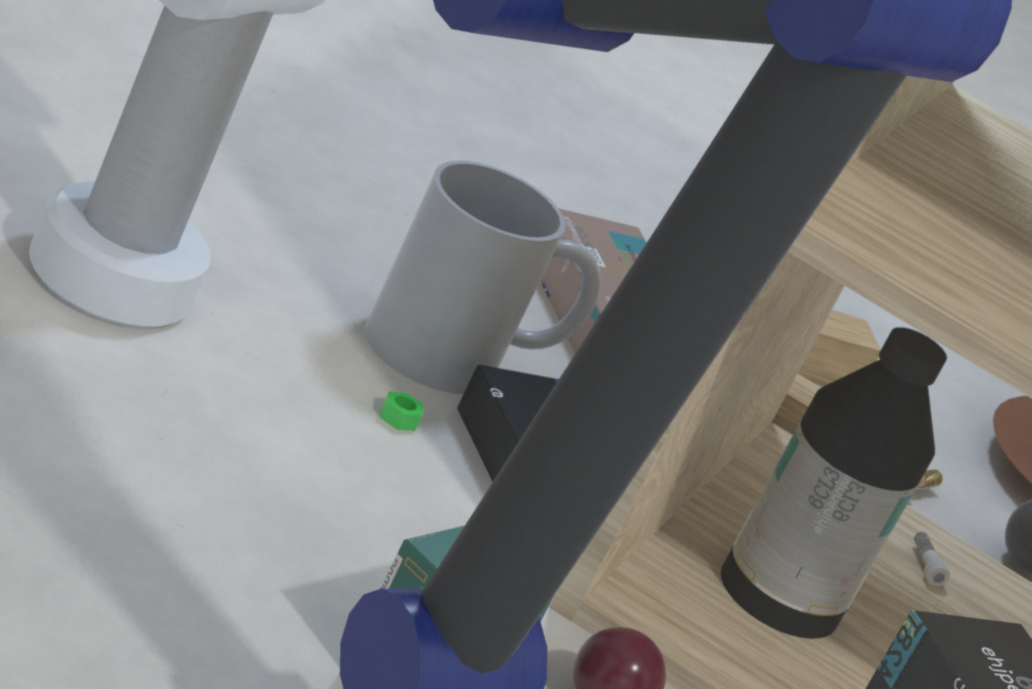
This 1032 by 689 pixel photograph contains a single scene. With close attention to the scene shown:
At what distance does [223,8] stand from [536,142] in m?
0.508

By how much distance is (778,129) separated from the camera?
1021mm

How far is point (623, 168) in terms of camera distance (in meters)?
1.916

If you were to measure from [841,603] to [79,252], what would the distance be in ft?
1.355

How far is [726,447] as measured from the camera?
1575 millimetres

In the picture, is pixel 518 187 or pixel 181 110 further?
pixel 518 187

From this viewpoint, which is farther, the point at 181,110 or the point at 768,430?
the point at 768,430

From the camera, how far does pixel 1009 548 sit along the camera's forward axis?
5.461ft

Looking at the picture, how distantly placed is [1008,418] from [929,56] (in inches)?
32.33

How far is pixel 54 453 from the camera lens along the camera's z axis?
54.37 inches

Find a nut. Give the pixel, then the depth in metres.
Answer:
(401, 411), 1.521 metres

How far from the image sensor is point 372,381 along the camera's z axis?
5.104ft

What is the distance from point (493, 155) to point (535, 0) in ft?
2.639

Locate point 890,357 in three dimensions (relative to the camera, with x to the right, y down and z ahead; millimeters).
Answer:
(179, 6, 1437)

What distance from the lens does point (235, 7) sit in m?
1.416

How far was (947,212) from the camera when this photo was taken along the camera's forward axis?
1.419m

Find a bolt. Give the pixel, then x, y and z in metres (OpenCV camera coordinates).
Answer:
[931, 561], at (0.219, 0.114, 1.587)

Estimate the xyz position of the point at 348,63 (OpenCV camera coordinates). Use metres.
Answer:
(-0.104, -0.175, 1.880)
